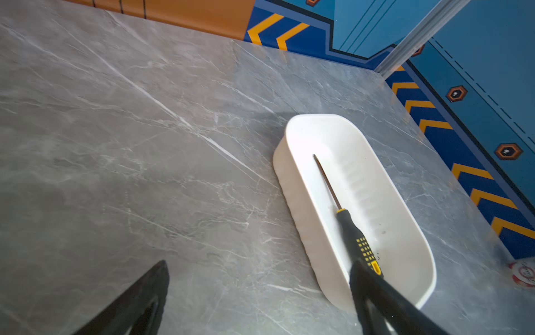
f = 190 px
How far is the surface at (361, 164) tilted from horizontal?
80°
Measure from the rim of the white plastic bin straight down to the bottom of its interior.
6.4 cm
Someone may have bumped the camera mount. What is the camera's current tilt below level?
51°
